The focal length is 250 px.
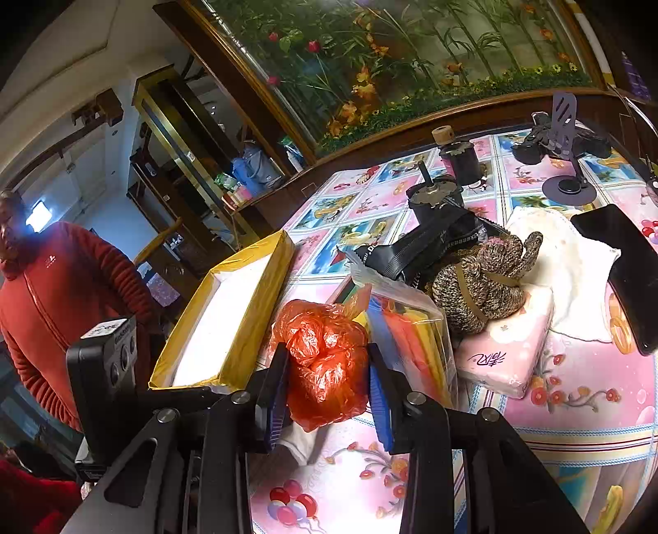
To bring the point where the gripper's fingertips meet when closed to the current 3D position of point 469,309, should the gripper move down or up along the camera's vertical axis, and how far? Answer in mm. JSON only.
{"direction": "up", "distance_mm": 21}

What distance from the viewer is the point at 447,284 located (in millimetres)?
140

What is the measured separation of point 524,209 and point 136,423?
1.285 ft

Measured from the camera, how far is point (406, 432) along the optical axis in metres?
0.06

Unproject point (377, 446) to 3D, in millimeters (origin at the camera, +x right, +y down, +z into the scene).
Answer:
(37, 114, 148)

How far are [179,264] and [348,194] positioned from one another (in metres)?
0.96

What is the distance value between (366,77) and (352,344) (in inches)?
55.50

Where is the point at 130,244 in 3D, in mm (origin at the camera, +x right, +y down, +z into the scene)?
(-3718, -763, 3750)

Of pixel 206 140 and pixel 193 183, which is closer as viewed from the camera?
pixel 206 140

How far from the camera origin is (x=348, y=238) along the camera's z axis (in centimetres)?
40.4

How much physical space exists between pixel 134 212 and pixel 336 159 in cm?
456.6

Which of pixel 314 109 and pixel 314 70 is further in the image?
pixel 314 109

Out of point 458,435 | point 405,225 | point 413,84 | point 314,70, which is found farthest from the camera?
point 314,70

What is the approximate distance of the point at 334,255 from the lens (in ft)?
1.27

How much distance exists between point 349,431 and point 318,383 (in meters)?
0.10

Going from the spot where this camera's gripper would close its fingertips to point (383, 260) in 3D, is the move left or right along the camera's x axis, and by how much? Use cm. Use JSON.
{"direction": "right", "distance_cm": 3.7}

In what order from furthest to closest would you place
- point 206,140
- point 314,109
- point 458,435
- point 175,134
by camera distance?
point 206,140 → point 175,134 → point 314,109 → point 458,435

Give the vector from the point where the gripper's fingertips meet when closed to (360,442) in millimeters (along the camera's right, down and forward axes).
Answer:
(25, 79, 28)

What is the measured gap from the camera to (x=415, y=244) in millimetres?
157

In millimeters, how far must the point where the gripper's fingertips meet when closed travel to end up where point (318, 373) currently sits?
29

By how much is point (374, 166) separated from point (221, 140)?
6.858ft

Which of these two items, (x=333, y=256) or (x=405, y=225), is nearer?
(x=405, y=225)

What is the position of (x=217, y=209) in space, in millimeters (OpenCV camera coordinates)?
(-1105, -766, 2360)

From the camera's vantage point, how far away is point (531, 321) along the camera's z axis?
118 mm

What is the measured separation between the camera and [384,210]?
0.41 meters

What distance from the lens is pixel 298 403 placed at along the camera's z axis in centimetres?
10.2

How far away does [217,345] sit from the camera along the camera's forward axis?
378 millimetres
